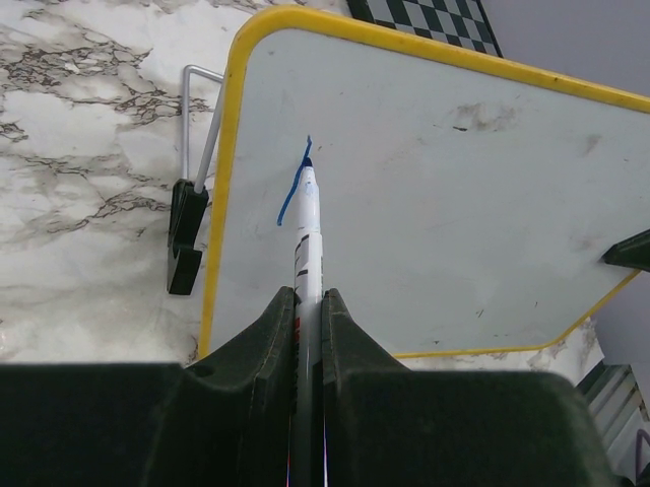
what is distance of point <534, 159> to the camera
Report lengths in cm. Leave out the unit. 18.8
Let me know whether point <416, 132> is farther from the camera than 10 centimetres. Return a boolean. true
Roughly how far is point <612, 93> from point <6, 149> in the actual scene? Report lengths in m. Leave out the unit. 0.302
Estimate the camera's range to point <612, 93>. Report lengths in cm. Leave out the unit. 16.6
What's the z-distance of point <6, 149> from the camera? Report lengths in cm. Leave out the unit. 21.7
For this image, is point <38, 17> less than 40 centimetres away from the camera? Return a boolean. true
